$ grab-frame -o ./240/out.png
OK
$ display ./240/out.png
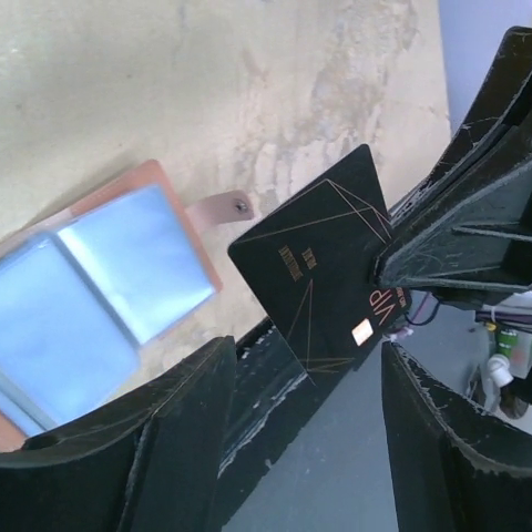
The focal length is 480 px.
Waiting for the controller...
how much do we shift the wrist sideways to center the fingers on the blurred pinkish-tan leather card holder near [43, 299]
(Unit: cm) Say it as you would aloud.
left: fourteen centimetres
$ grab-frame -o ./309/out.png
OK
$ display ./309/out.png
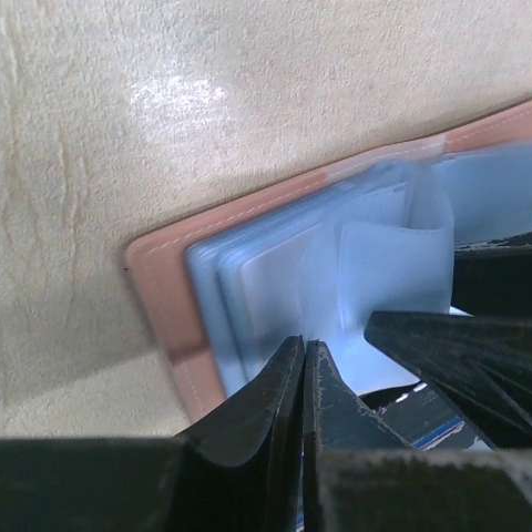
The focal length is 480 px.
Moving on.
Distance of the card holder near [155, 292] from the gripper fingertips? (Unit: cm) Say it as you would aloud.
five centimetres
